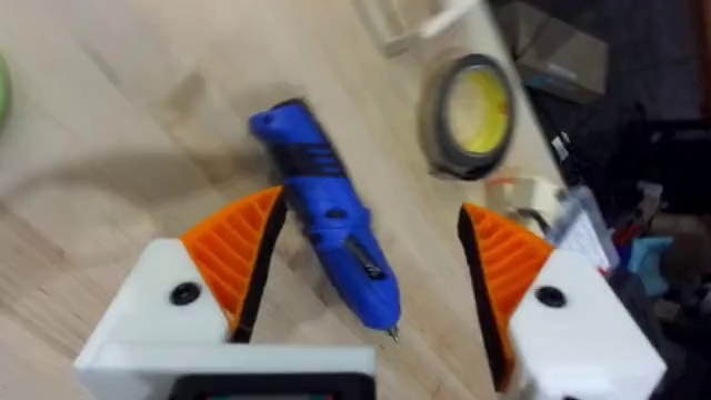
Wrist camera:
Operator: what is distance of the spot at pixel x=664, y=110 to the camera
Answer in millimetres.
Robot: 2342 mm
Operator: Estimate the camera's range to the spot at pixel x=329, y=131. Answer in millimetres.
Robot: 334 mm
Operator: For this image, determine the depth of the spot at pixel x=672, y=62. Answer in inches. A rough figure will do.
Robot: 93 in
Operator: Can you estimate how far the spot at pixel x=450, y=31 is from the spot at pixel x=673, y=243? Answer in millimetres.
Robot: 1903 mm
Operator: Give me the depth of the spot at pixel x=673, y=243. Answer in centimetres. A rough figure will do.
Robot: 176 cm
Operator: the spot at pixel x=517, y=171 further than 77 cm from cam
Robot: no
